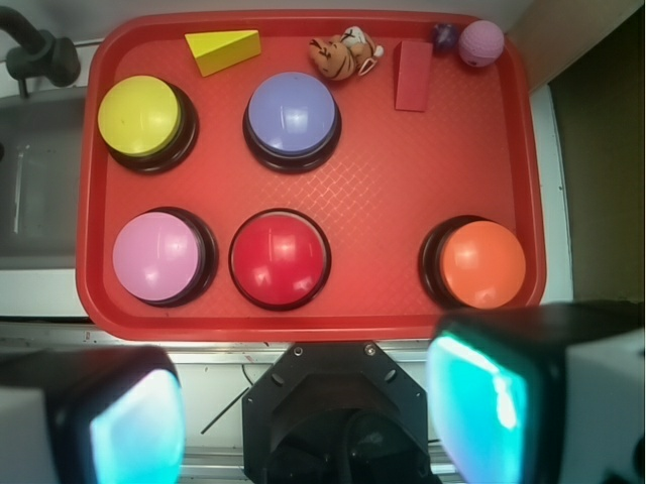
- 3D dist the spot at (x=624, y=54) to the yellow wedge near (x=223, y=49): 331 mm.
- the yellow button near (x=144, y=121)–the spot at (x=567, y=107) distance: 389 mm.
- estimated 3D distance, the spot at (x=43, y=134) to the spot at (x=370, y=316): 361 mm.
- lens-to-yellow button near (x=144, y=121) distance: 271 mm.
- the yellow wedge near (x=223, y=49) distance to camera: 284 mm.
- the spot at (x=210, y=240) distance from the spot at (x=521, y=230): 277 mm.
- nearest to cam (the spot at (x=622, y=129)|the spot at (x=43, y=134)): The spot at (x=622, y=129).
